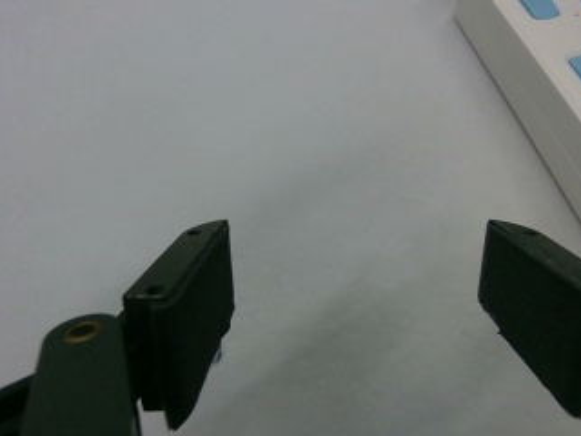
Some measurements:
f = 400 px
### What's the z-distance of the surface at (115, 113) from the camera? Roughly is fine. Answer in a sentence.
That's 0.20 metres.

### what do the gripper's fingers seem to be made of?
probably plastic

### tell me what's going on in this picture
two dark gripper fingers are held open over a plain, pale surface, with nothing between them. a white object with blue patches on top pokes in at the upper right corner.

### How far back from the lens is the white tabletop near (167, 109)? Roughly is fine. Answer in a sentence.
I'd say 0.20 metres.

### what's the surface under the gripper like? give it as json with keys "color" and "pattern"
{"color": "white or light grey", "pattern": "plain"}

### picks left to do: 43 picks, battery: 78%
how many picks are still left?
43 picks

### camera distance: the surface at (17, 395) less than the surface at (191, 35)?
yes

